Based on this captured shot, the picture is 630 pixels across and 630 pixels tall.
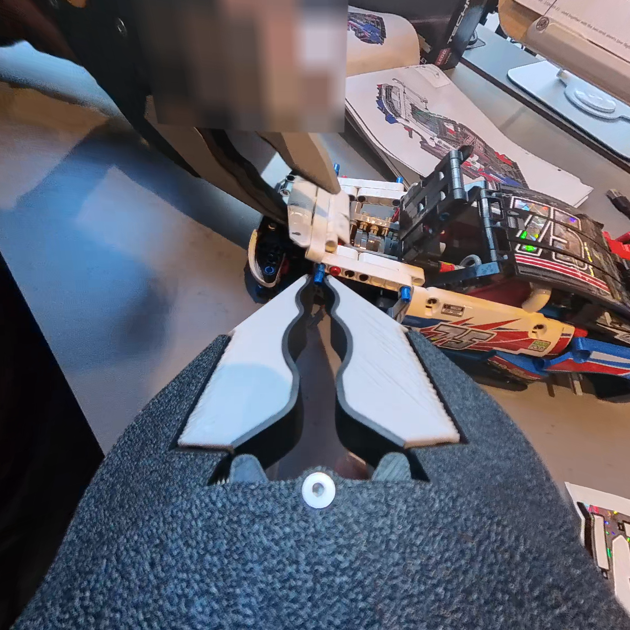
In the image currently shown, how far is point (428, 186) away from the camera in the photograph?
15.5cm

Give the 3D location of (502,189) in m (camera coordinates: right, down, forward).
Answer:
(0.115, -0.077, 0.170)

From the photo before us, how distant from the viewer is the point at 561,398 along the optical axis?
7.57 inches

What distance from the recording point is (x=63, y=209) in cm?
20.1

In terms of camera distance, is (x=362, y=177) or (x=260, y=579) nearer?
(x=260, y=579)

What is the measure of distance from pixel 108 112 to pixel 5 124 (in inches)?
2.84

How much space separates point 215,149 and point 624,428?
12.24 inches

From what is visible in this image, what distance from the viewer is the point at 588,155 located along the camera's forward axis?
344 millimetres

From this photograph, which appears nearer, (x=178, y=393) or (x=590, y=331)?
(x=178, y=393)

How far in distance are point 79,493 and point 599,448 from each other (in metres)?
0.338

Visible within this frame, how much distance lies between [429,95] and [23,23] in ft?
1.174

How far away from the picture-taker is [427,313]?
6.19 inches

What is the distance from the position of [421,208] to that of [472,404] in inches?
4.58

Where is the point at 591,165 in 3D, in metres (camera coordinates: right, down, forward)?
(0.339, -0.184, 0.335)

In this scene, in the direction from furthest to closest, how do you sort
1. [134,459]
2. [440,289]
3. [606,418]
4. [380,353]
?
[606,418] > [440,289] > [380,353] > [134,459]

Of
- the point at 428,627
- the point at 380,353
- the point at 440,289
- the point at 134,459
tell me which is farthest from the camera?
the point at 440,289

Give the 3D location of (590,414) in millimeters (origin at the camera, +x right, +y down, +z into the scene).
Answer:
(186, 66, 190)

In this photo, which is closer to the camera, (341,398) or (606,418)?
(341,398)

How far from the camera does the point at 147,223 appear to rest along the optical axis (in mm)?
206

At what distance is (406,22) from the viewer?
0.344 meters

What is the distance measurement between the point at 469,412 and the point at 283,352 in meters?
0.053

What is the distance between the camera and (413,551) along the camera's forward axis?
0.148 feet

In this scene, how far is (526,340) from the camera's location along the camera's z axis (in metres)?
0.161
